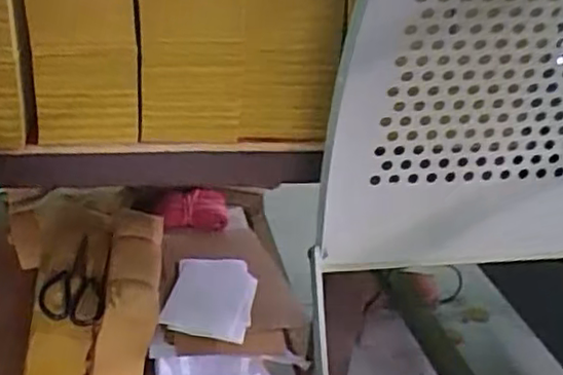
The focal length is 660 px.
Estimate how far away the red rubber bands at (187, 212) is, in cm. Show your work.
Edges: (155, 209), (227, 209)
Physical size: about 13.5 cm
Apparent size = 227 - 155 = 72 px
Distance = focal length * physical size / apparent size = 660 * 13.5 / 72 = 123.8 cm
